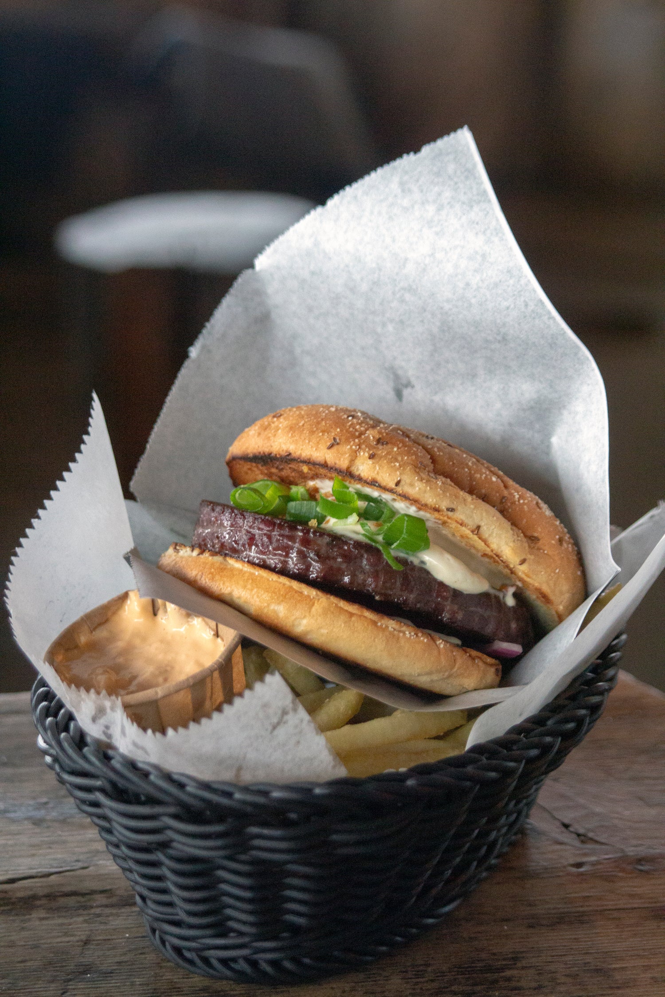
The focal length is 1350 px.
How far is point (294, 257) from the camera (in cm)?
56.1
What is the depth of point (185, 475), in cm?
57.5
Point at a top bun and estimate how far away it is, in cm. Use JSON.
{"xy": [427, 488], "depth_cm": 46.3}
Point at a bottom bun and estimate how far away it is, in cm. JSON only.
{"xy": [335, 624], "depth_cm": 44.5}
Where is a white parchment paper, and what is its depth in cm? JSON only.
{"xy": [396, 348], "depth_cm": 55.0}
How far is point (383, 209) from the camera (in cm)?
53.2
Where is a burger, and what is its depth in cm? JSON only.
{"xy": [383, 548], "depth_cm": 46.2}
